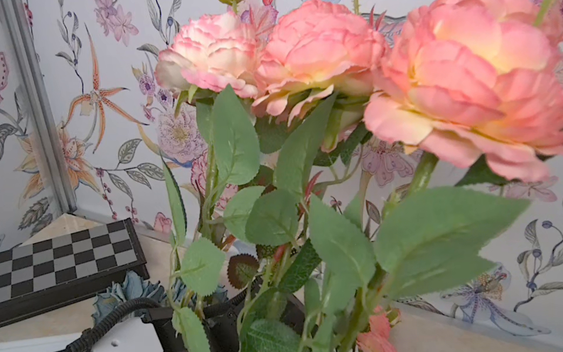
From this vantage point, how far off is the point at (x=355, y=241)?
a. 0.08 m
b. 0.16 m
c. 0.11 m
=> b
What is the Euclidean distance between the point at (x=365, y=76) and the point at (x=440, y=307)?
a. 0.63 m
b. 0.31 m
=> a
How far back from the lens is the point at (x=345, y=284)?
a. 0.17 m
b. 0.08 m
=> a
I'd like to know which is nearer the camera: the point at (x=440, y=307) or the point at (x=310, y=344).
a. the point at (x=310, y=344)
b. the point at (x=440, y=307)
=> a
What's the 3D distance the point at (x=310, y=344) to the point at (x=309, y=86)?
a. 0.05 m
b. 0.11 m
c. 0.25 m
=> b
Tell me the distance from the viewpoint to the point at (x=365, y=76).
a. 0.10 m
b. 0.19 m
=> b
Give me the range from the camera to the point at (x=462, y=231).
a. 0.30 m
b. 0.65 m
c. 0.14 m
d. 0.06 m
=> c
